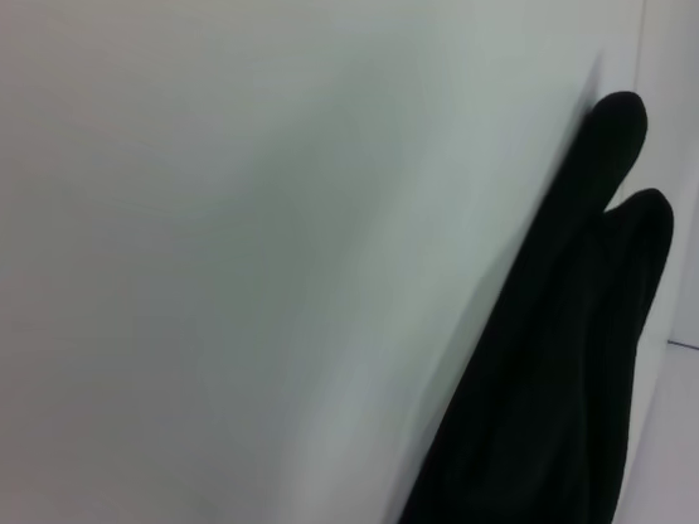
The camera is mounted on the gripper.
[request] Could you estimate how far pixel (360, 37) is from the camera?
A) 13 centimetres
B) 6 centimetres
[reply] A
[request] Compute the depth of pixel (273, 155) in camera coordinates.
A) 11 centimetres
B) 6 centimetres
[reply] A
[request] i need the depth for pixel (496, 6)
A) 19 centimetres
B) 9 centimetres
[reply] A
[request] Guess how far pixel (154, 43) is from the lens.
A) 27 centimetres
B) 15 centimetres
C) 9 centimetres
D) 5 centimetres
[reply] C
